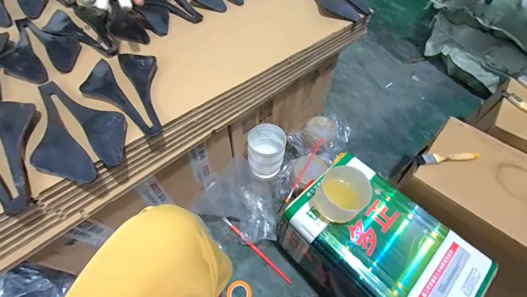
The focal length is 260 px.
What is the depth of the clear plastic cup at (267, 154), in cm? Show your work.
Opposite edges: (267, 123), (267, 179)
Actual size across the line of sight ≈ 14.7 cm
Apparent size = 179 − 123 = 56 px
Depth = focal length × actual size ÷ apparent size = 260 × 14.7 ÷ 56 = 68.2 cm
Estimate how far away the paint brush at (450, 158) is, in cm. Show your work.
Opposite edges: (414, 159), (479, 156)
Actual size across the line of sight ≈ 15.3 cm
Apparent size = √((479 − 414)² + (159 − 156)²) = 65 px
Depth = focal length × actual size ÷ apparent size = 260 × 15.3 ÷ 65 = 61.2 cm
